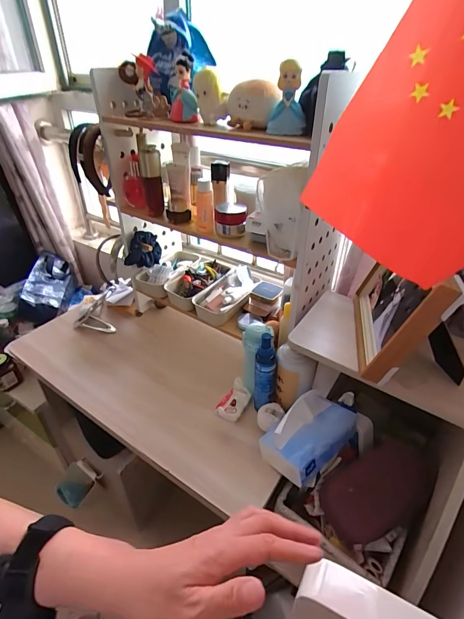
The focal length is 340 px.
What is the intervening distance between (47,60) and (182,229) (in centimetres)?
110.4

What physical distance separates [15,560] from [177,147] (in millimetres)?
753

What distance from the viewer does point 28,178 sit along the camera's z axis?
3.972 ft

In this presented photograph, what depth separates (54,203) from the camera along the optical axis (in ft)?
4.37

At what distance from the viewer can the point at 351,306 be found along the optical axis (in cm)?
69.7

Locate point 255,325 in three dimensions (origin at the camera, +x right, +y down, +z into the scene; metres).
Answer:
(0.049, 0.034, 0.710)

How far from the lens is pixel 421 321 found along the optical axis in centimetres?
45.2

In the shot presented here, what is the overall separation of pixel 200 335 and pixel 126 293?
27.3cm

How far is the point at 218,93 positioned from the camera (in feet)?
2.00

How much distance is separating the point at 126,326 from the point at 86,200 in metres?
0.79

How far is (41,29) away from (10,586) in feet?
5.51

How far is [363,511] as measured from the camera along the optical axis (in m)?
0.56

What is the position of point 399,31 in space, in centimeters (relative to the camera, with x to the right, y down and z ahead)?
(10.5, -17.4, 21.3)

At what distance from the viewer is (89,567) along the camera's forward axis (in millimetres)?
272

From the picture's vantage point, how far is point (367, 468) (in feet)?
1.93

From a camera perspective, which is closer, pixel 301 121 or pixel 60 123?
pixel 301 121

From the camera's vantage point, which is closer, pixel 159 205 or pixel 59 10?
pixel 159 205

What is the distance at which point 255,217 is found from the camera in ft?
2.13

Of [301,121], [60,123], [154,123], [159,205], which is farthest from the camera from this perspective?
[60,123]

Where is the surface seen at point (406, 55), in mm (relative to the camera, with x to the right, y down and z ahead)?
(111, -161, 214)

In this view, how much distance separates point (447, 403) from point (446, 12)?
1.590 ft

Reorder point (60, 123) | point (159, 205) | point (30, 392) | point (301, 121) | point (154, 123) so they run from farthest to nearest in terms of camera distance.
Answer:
point (60, 123), point (30, 392), point (159, 205), point (154, 123), point (301, 121)

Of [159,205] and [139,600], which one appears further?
[159,205]
